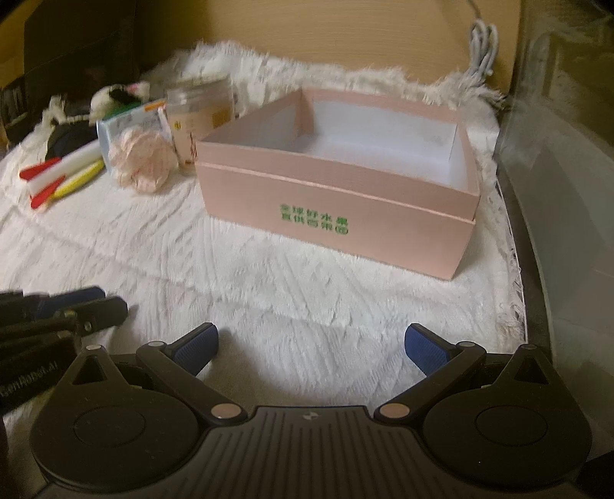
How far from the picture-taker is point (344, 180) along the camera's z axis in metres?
0.157

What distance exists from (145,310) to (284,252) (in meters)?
0.102

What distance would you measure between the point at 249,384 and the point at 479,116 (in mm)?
364

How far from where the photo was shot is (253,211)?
203mm

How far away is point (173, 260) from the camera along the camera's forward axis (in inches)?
7.52

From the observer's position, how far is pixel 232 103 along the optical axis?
0.258 metres

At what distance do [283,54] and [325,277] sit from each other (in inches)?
14.36

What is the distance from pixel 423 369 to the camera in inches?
4.37

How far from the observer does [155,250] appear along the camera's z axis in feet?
0.654

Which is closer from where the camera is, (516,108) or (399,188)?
(399,188)

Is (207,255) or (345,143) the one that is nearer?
(207,255)

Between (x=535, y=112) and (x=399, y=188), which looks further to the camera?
(x=535, y=112)

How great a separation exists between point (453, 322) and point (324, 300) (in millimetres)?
79

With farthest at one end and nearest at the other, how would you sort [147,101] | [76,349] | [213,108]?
[147,101] > [213,108] > [76,349]

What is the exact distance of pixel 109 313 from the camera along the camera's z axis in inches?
5.34

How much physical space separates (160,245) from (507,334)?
24.6 centimetres

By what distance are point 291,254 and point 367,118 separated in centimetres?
20.7

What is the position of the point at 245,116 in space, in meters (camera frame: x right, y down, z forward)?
(-0.058, -0.130, 0.224)

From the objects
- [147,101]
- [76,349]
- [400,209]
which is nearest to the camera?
[76,349]

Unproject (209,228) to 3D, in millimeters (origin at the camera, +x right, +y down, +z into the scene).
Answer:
(-81, -28, 217)

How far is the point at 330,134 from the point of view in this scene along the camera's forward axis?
32.8 centimetres

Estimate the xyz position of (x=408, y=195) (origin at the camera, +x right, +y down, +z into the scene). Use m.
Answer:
(0.053, -0.037, 0.147)

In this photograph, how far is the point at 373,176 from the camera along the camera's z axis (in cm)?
14.8
